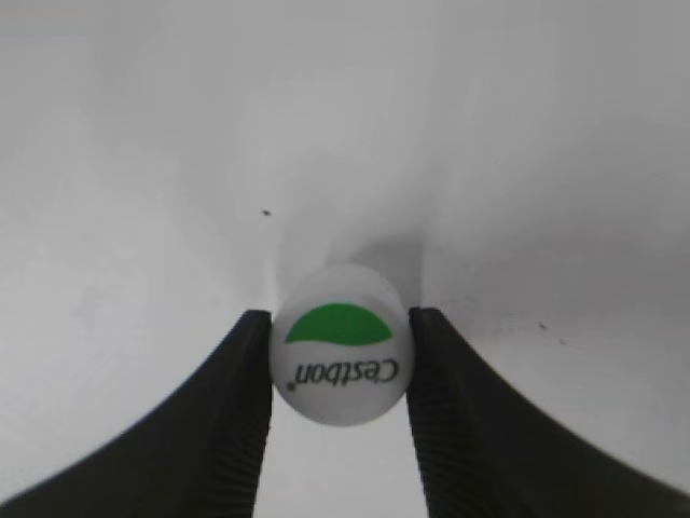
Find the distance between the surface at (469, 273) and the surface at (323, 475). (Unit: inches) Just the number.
3
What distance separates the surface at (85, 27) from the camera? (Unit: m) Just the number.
0.12
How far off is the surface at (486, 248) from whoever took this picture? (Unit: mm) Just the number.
119
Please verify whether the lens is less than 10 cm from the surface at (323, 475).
No.
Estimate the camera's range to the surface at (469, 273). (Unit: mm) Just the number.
121
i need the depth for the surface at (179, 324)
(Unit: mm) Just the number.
136
